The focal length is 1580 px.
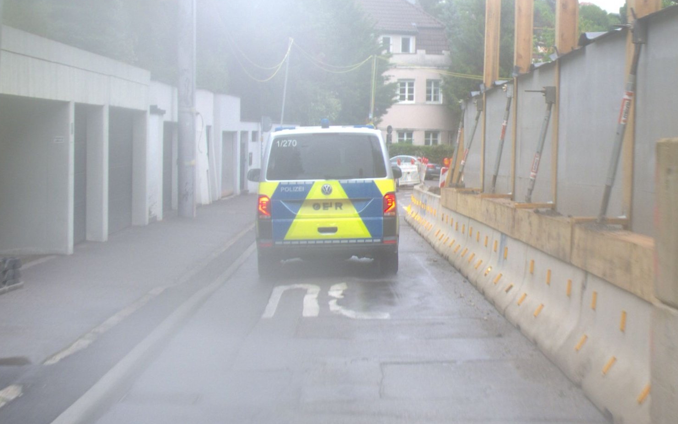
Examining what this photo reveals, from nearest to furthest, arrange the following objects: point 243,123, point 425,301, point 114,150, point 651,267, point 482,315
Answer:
point 651,267 → point 482,315 → point 425,301 → point 114,150 → point 243,123

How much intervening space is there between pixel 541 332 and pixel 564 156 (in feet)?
13.0

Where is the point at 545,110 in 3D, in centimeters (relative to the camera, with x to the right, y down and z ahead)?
(242, -117, 1847)

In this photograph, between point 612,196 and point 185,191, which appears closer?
point 612,196

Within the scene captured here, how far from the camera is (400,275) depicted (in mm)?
19447

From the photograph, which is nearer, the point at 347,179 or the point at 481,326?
the point at 481,326

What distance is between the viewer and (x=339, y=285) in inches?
693

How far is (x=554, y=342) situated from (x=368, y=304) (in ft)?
11.8

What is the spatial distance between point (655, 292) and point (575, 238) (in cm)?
343

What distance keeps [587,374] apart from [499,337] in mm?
2343

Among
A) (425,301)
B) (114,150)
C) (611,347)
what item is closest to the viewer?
(611,347)

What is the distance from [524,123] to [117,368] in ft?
35.4

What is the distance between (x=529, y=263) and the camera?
15.7m

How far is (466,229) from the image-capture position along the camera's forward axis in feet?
80.0

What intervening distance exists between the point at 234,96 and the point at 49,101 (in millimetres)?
29012

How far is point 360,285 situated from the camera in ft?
57.4

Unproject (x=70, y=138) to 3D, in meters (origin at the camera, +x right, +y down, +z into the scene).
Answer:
(-3.87, -1.05, 22.77)

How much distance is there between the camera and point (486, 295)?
1651 centimetres

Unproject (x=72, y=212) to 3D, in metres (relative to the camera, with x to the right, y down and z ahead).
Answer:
(-3.85, 0.01, 22.83)

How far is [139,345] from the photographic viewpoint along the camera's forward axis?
38.1 ft

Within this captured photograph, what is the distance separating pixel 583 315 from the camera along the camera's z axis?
38.5 ft

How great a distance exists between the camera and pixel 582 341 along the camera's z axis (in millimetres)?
11127
